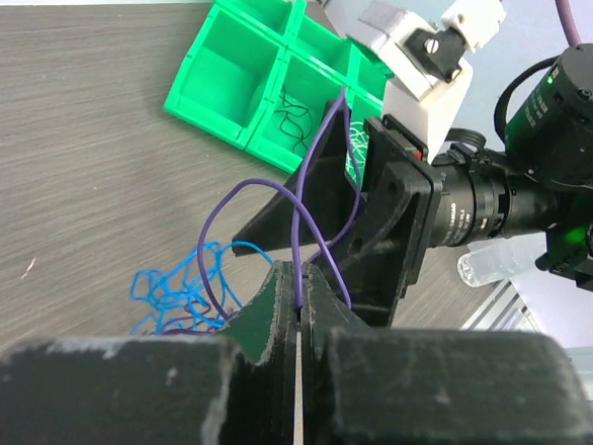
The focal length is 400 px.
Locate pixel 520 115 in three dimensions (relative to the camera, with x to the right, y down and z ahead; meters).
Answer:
(0.121, -0.058, 0.210)

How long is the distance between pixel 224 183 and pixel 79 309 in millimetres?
240

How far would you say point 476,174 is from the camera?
0.228 meters

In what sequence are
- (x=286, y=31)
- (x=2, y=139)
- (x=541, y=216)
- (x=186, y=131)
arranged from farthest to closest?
(x=286, y=31)
(x=186, y=131)
(x=2, y=139)
(x=541, y=216)

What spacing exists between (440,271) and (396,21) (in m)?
0.615

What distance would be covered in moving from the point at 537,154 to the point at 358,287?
0.390ft

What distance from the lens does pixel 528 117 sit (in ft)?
0.668

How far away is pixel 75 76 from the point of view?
0.508 m

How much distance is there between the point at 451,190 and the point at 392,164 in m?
0.058

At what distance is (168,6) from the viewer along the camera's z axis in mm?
630

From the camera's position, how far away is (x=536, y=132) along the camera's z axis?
201mm

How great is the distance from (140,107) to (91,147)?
91 mm

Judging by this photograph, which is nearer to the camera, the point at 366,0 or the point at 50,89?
the point at 50,89

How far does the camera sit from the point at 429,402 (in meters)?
0.031

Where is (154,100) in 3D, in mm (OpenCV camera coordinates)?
(-197, -169, 553)

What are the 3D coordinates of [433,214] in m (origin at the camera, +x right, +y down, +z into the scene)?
(0.062, -0.003, 0.179)

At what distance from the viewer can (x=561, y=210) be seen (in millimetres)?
240

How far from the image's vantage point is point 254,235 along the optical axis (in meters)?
0.272

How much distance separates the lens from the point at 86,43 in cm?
53.3

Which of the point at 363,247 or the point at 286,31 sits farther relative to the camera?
the point at 286,31

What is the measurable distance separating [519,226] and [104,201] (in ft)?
1.409

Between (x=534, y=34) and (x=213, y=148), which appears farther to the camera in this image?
(x=534, y=34)

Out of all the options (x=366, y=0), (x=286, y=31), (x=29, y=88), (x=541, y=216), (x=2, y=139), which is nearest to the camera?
(x=541, y=216)
